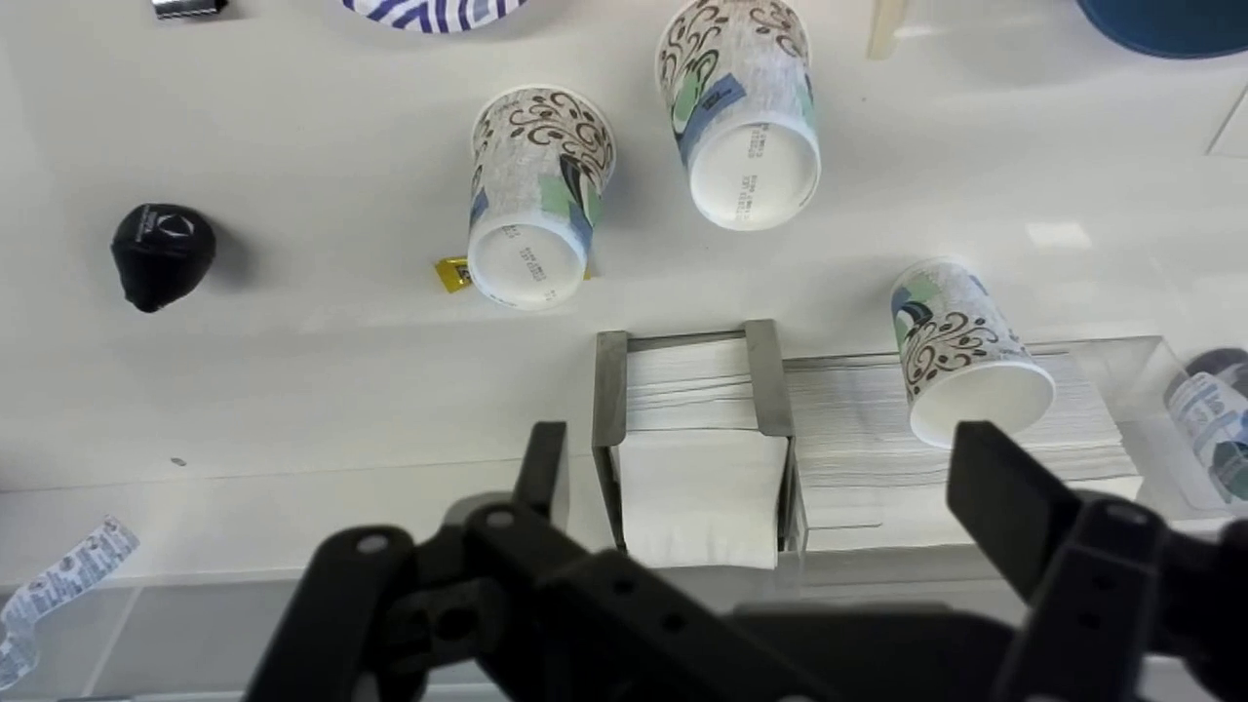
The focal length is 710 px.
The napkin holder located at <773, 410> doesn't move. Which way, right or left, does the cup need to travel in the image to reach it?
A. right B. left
A
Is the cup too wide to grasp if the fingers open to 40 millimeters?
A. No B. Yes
B
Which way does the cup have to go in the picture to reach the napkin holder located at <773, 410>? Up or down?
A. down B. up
A
